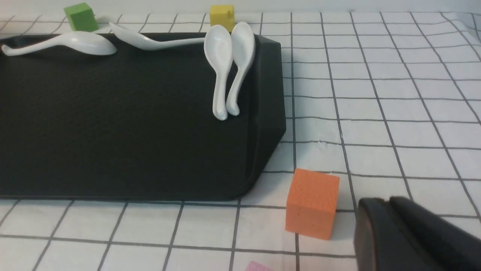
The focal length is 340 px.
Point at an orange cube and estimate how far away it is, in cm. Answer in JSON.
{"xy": [312, 203], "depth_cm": 23.4}
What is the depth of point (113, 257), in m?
0.253
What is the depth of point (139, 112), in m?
0.374
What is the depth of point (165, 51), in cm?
46.9
